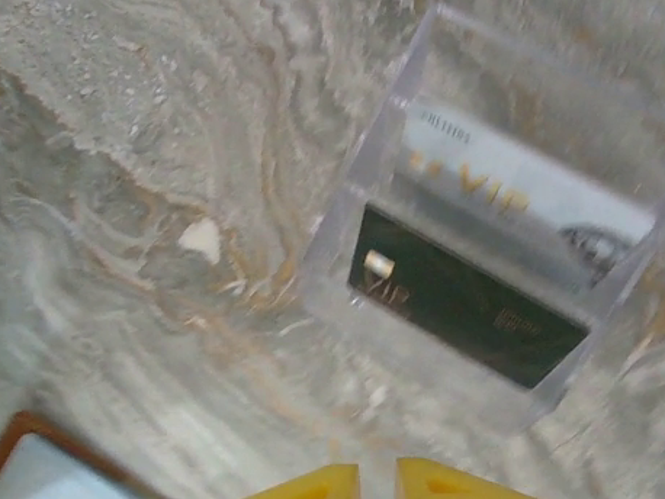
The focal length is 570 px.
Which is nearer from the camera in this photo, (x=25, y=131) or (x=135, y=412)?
(x=135, y=412)

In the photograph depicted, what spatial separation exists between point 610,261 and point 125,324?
0.671 feet

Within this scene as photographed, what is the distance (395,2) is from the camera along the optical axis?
0.261m

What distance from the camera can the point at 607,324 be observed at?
222 millimetres

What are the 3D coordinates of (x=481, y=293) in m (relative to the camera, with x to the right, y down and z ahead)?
(0.052, 0.015, 0.194)

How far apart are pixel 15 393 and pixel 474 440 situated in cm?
20.8

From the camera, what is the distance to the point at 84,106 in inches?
11.15

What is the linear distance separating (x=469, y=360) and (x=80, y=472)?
0.173 m

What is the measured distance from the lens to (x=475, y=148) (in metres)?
0.183

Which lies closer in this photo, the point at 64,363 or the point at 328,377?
the point at 328,377

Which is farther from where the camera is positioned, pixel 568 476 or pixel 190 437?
pixel 190 437

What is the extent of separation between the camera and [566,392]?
0.725 ft

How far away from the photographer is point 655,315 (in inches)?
8.63

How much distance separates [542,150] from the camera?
0.238 m

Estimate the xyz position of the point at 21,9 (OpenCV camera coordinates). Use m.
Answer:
(-0.155, -0.120, 0.298)

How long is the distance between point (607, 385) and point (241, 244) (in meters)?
0.166

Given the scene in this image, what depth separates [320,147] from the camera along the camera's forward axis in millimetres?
258

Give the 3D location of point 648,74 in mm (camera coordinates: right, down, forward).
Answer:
(135, -75, 235)

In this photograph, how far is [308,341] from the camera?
24.5 centimetres

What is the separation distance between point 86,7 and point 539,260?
0.248m

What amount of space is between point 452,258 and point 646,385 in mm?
103

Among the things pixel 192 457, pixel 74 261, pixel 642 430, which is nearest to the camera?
pixel 642 430

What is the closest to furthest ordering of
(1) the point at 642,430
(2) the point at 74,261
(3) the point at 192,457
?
1. (1) the point at 642,430
2. (3) the point at 192,457
3. (2) the point at 74,261
